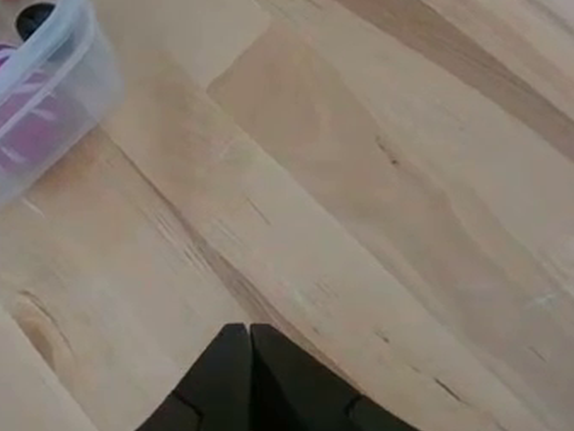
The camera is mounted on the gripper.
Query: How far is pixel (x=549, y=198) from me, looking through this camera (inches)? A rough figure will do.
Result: 9 in
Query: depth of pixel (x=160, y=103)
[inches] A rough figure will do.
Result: 10 in
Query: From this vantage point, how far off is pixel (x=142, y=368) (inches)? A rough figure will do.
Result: 9 in
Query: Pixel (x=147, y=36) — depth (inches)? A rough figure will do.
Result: 11 in
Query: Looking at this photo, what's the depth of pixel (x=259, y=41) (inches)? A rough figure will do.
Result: 10 in
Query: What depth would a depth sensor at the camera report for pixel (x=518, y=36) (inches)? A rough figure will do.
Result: 10 in
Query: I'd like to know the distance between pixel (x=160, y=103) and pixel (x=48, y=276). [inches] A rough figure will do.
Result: 4 in
